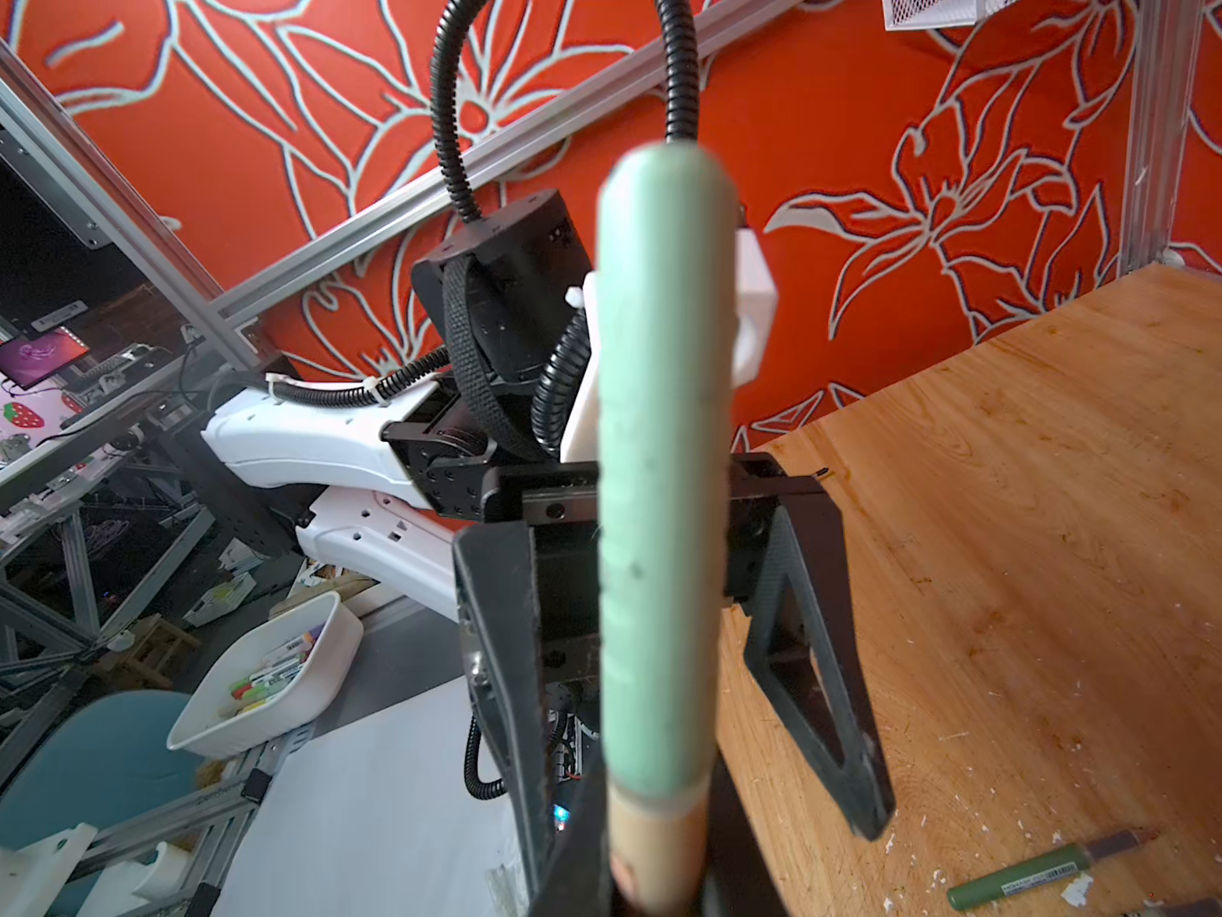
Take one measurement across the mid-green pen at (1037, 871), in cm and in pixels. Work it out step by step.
Real size ~ 12.0 cm
Opposite edges: (950, 904), (1148, 831)
Size in the image = sqrt((1148 - 950)**2 + (904 - 831)**2) = 211 px
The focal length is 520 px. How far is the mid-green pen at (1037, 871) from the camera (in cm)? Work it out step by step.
Depth = focal length * real size / size in the image = 520 * 12.0 / 211 = 29.6 cm
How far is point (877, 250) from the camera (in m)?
0.65
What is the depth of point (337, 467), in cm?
36.6
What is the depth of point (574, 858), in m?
0.07
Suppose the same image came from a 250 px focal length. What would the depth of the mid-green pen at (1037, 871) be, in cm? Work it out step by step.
Depth = focal length * real size / size in the image = 250 * 12.0 / 211 = 14.2 cm
